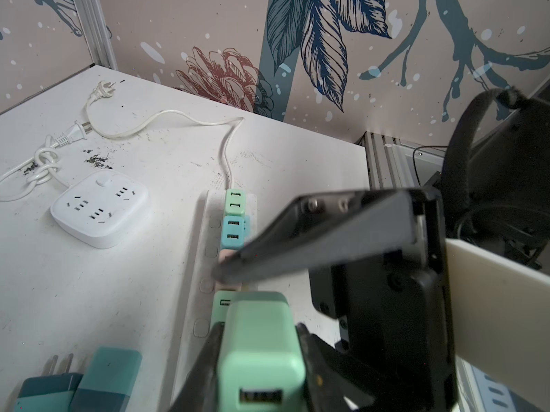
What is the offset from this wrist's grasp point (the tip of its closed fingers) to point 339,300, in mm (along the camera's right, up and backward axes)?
(45, -2, -45)

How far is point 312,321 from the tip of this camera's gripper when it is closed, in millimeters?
230

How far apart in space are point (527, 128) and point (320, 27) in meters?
0.455

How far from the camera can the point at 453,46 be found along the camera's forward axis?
46.8cm

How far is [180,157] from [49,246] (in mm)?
227

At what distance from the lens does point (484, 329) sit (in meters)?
0.105

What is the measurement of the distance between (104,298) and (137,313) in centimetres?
4.4

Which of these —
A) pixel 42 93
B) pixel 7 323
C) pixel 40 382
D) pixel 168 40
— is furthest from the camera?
pixel 168 40

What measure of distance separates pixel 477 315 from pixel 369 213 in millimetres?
67

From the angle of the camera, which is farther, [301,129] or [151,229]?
[301,129]

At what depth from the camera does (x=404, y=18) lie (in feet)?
1.454

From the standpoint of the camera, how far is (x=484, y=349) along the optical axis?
0.106m

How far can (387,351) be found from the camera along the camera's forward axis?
117 mm

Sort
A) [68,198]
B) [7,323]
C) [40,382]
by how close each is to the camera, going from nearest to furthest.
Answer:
[40,382]
[7,323]
[68,198]

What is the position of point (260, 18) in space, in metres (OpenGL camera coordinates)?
(-0.033, 0.366, -0.472)

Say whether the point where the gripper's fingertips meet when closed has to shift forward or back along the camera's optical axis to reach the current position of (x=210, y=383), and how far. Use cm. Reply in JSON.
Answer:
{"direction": "back", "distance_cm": 2.8}

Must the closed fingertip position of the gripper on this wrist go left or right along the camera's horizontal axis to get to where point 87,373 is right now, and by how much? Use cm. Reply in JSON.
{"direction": "left", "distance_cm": 16.1}

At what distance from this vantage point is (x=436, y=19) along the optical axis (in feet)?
1.443

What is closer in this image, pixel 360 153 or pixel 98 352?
pixel 98 352

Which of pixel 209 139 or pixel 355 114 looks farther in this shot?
pixel 355 114

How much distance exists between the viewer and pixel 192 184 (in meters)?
0.389

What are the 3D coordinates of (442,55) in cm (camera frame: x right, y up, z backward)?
(33.0, 28.1, -48.1)

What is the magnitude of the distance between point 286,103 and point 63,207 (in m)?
0.507

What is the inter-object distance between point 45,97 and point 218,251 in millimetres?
502

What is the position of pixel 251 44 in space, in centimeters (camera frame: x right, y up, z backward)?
(-5.4, 34.0, -51.1)

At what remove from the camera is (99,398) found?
192mm

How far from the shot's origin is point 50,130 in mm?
389
